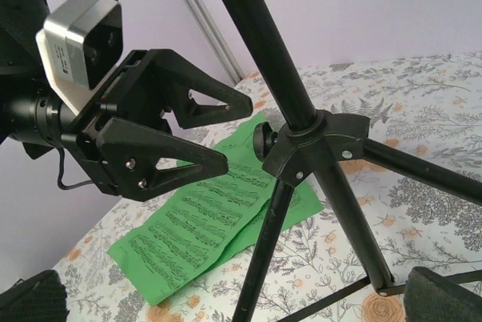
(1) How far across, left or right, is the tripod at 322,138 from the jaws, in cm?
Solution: Roughly 4.9 cm to the right.
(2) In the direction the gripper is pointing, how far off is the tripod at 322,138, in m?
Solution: 0.121 m or so.
